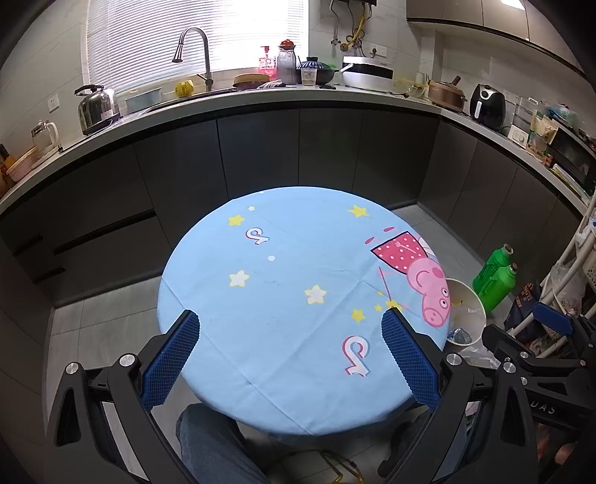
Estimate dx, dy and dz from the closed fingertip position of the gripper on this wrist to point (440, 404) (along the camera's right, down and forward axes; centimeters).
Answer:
(4.4, 1.1, -8.5)

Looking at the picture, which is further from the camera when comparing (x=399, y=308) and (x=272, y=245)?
(x=272, y=245)

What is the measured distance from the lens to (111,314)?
35.66 inches

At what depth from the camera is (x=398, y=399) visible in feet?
0.786

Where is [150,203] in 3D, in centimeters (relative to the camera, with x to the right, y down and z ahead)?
(-60.2, -20.1, 82.2)

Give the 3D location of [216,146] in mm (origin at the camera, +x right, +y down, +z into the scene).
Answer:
(-296, -407, 798)

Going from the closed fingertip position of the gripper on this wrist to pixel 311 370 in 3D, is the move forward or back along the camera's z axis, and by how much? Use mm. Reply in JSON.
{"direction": "forward", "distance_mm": 149}

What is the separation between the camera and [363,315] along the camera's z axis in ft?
1.117

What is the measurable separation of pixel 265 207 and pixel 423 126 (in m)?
1.239

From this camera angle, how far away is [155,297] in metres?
1.010

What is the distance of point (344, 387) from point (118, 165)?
3.223ft

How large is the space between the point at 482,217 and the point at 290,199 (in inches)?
50.71

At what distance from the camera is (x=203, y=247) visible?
0.451 meters

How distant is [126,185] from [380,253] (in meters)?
0.930

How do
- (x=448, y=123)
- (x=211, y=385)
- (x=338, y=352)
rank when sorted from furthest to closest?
(x=448, y=123), (x=338, y=352), (x=211, y=385)

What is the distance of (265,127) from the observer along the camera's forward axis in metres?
0.823

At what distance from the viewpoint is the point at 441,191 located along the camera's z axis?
132.6 cm

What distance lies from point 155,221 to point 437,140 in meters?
1.741

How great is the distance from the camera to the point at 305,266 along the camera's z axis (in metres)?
0.416

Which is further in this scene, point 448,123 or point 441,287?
point 448,123

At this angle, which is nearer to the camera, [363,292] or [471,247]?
[363,292]

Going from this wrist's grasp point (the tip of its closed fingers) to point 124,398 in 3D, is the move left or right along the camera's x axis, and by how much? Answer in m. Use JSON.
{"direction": "left", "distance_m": 0.052}

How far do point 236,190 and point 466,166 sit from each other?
4.478 ft

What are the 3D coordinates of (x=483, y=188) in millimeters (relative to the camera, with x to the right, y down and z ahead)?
(1155, -378, 986)

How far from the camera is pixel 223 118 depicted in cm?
73.2

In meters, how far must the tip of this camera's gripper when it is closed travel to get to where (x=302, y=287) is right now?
0.254

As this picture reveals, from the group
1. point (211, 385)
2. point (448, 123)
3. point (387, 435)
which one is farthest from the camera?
point (448, 123)
